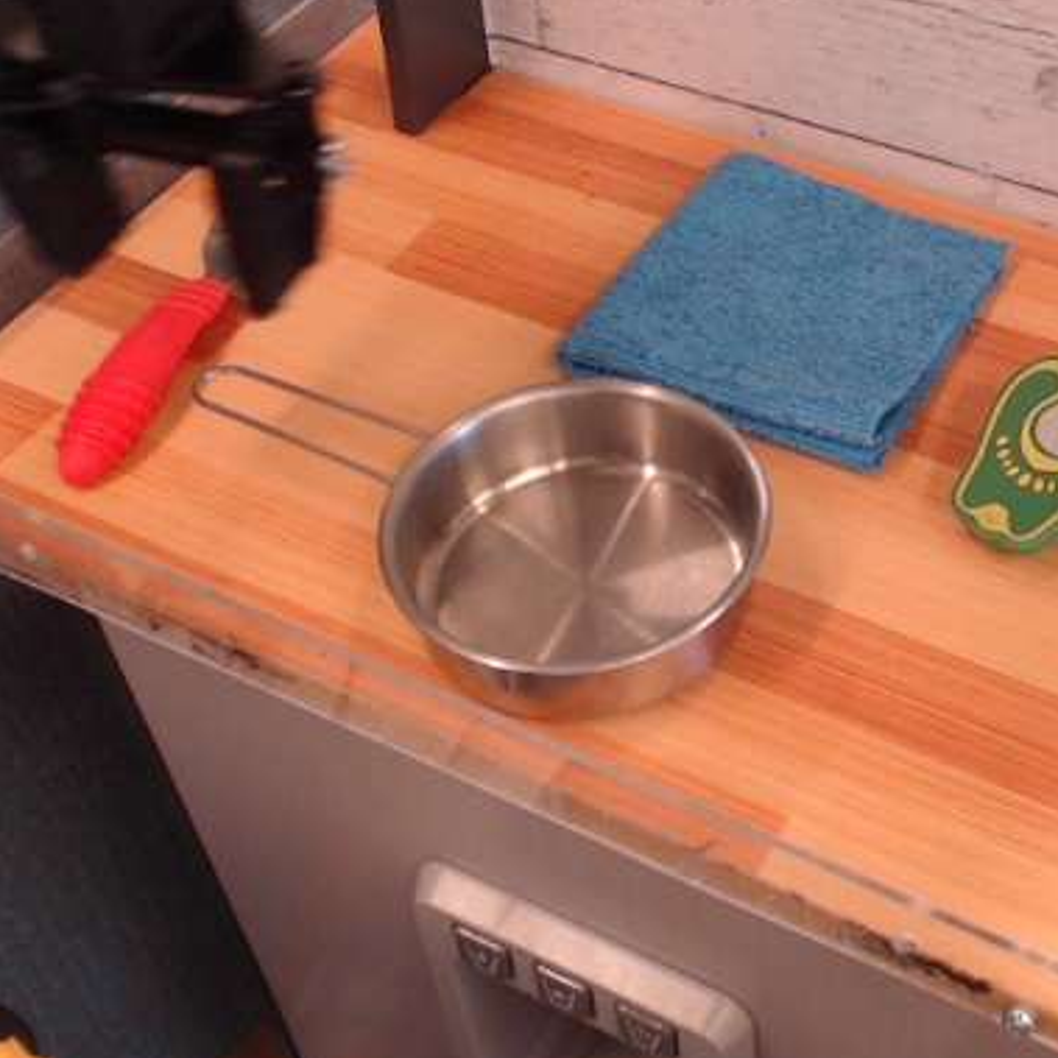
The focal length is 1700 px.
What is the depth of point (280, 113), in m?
0.386
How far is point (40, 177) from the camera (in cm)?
41.2
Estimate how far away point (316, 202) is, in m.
0.415
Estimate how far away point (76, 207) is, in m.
0.428
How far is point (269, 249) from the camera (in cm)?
39.8
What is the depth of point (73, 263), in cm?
43.1
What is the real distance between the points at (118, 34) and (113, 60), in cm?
0.8
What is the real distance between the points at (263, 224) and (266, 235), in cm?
0.4
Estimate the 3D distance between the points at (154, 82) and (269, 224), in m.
0.040
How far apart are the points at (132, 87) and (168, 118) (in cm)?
1.8
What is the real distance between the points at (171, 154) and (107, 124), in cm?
1.7
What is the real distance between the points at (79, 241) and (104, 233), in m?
0.010
